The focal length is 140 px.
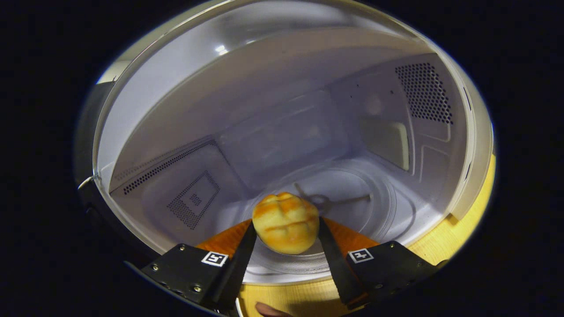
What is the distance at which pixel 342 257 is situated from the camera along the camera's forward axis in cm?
6.7

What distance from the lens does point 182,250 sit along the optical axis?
0.194 ft

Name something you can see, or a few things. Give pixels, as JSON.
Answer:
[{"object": "microwave", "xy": [282, 114]}]

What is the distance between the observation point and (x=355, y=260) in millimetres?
57

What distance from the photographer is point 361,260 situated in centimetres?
5.5

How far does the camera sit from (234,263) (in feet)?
0.22

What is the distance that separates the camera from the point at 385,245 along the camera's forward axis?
0.208ft
